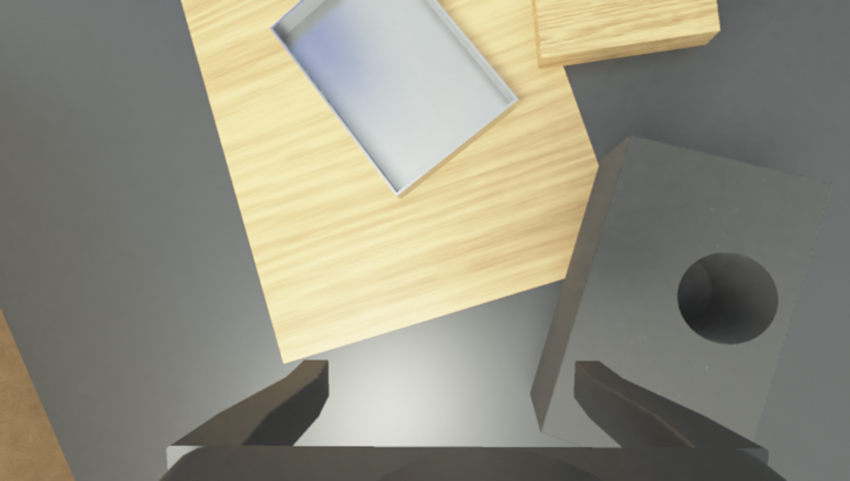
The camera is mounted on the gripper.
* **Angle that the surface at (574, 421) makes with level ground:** 0 degrees
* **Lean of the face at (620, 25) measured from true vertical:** 90 degrees
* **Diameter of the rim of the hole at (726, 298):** 5 centimetres
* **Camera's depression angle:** 81 degrees
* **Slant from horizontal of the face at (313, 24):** 0 degrees
